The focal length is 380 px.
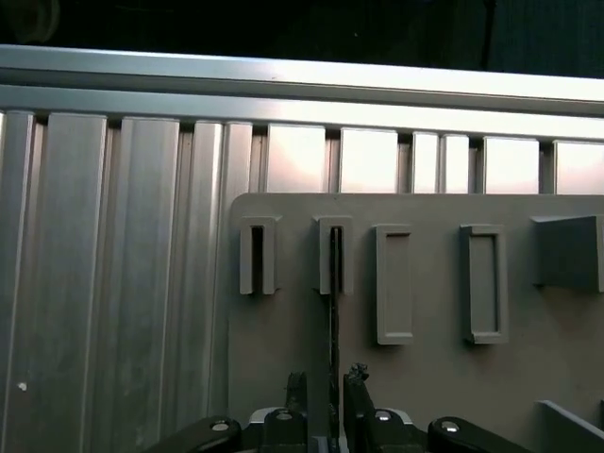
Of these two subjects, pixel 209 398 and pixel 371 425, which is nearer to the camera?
pixel 371 425

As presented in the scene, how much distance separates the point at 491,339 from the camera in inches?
7.08

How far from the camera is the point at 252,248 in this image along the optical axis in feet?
0.555

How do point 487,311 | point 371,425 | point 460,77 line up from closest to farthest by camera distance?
1. point 371,425
2. point 487,311
3. point 460,77

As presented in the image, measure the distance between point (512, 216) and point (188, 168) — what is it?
0.173m

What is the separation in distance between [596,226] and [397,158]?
0.308 feet

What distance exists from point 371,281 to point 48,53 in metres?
0.209

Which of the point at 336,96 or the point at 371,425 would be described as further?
the point at 336,96

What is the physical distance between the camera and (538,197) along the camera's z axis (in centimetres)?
19.7

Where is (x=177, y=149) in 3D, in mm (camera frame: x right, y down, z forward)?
(-65, -44, 199)

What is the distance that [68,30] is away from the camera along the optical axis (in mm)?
1007

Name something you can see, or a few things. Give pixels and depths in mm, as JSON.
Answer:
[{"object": "grey plate", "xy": [425, 377], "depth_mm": 190}]

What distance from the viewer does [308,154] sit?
199mm

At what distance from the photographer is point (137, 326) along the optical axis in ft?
0.629

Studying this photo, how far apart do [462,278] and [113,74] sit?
0.699 feet

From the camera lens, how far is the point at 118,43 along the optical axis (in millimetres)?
1006

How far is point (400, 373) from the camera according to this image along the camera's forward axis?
0.190 metres

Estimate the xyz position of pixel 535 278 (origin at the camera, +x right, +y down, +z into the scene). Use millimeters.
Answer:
(123, 25, 193)
